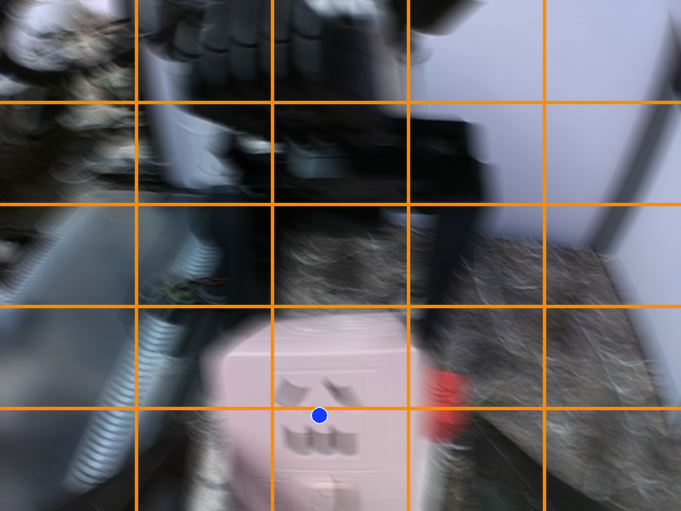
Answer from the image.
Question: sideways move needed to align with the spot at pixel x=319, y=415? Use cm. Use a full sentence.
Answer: The side offset from the fingertips to the spot at pixel x=319, y=415 works out to 0.3 cm to the left.

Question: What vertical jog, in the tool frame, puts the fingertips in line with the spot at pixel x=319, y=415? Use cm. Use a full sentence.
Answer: In the gripper's frame, the spot at pixel x=319, y=415 sits relative to its pointing line, up or down, at 0.9 cm up.

